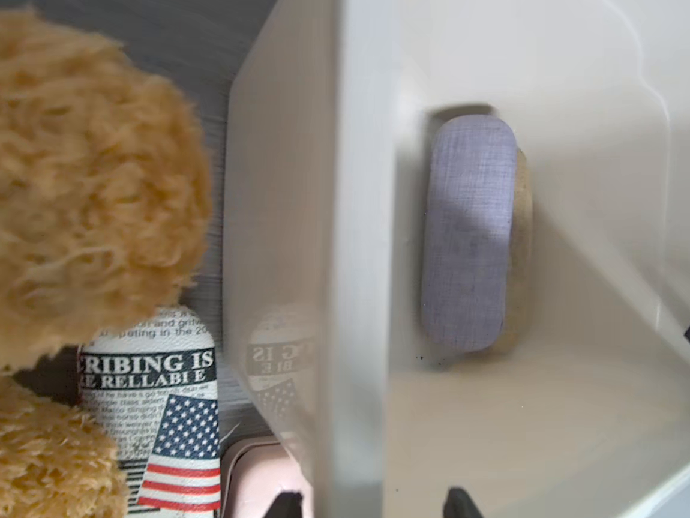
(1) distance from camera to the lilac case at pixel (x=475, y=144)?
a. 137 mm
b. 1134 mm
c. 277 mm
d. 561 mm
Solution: c
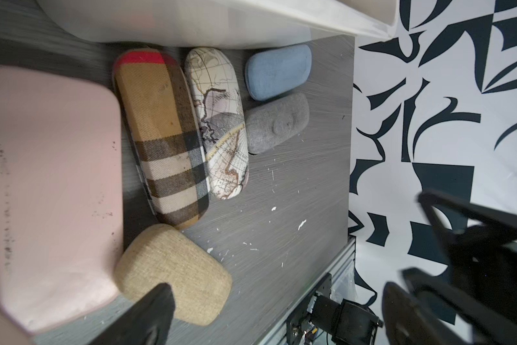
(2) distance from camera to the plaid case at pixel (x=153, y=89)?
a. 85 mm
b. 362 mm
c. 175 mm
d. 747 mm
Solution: c
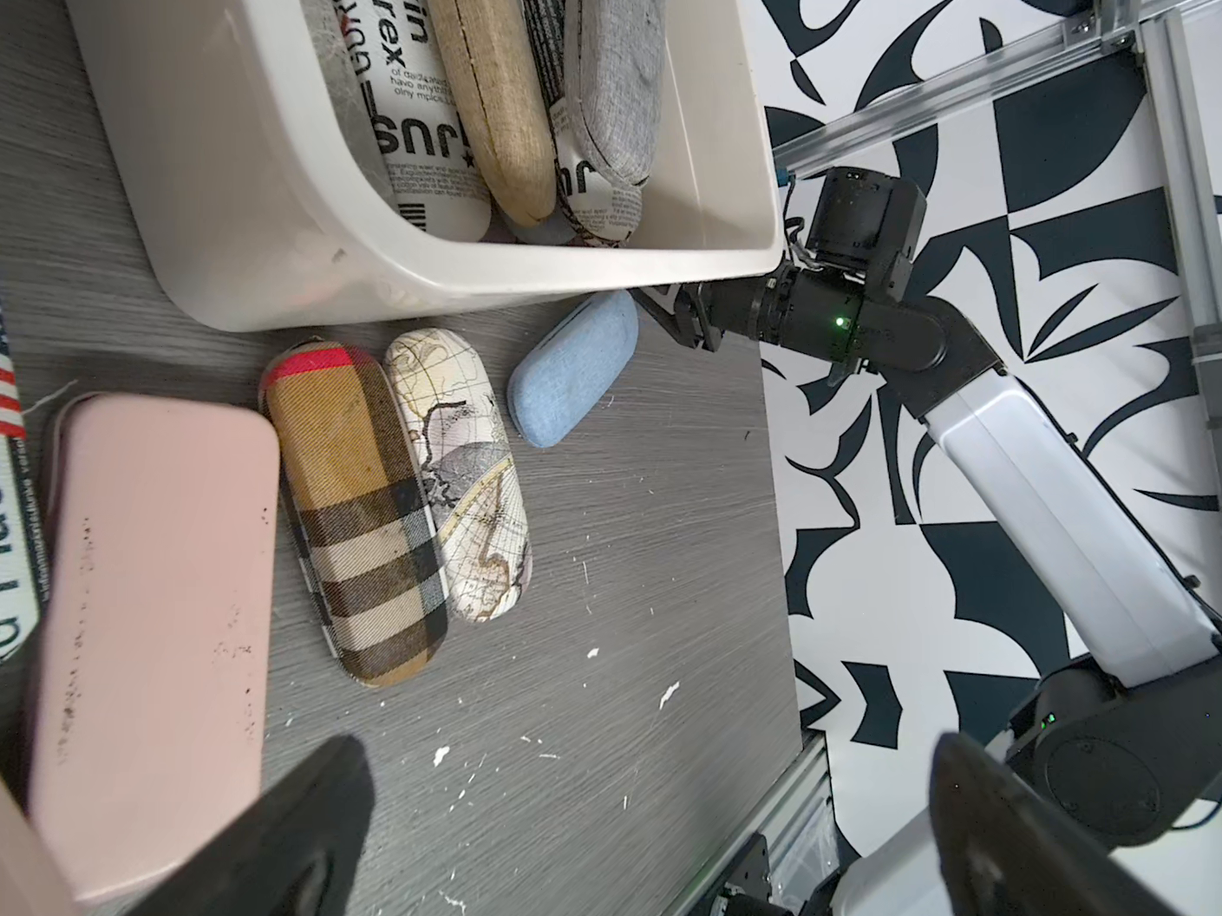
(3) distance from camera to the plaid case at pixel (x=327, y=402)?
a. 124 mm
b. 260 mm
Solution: b
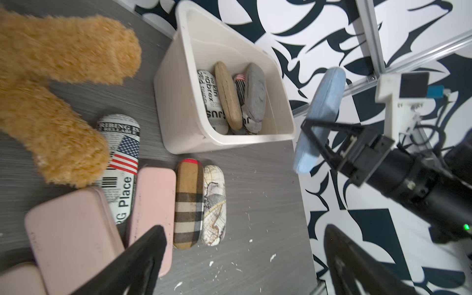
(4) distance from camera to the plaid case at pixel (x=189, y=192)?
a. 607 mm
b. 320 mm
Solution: b
